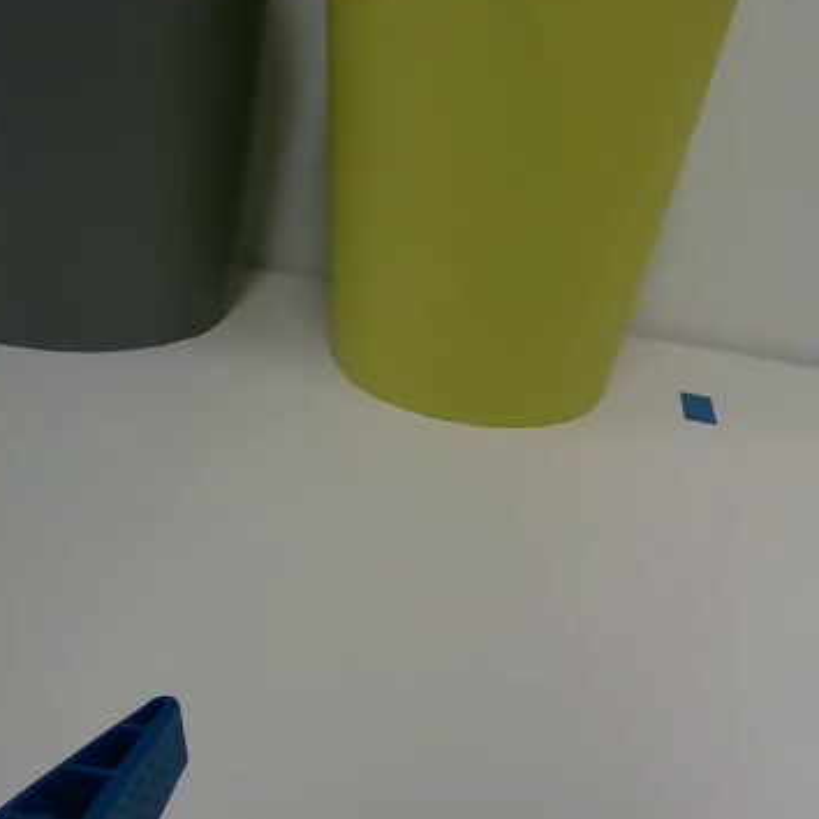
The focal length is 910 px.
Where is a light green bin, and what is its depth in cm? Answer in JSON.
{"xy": [507, 137], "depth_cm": 38.2}
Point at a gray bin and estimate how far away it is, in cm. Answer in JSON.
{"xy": [119, 24], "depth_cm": 38.1}
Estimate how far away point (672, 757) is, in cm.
28.5
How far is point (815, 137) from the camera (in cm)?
55.1
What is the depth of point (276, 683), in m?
0.282
